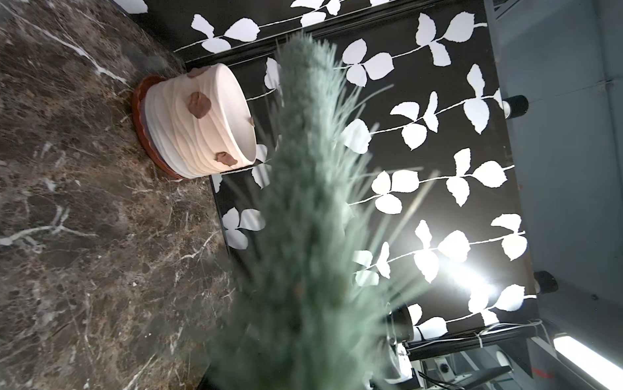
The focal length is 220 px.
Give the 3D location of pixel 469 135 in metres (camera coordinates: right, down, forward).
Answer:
(0.503, -0.179, 0.714)

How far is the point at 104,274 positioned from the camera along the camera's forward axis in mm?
298

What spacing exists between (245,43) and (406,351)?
2.663ft

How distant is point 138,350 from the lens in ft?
1.060

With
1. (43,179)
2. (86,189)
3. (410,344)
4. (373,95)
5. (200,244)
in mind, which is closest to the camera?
(410,344)

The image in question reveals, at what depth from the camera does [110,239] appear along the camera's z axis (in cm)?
31.5

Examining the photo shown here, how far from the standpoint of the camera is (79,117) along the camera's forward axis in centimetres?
30.3

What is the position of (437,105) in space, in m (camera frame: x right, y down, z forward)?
(0.401, -0.266, 0.711)

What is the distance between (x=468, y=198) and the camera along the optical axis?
731mm

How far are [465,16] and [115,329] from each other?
3.558 feet

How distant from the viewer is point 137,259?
352mm

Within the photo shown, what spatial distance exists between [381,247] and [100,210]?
71.0 centimetres

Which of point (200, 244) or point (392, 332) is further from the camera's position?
point (200, 244)

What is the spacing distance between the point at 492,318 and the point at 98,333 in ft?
3.343

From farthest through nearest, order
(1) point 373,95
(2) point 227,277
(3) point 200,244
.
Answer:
(1) point 373,95, (2) point 227,277, (3) point 200,244

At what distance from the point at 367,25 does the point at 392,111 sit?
0.873ft

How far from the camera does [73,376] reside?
24.2cm

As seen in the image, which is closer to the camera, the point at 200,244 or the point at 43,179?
the point at 43,179

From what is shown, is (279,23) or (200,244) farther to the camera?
(279,23)

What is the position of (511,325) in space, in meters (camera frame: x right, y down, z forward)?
(0.656, 0.401, 0.752)

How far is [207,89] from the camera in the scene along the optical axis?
38.3cm

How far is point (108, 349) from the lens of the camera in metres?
0.283

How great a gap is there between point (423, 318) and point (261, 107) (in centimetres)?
86.1
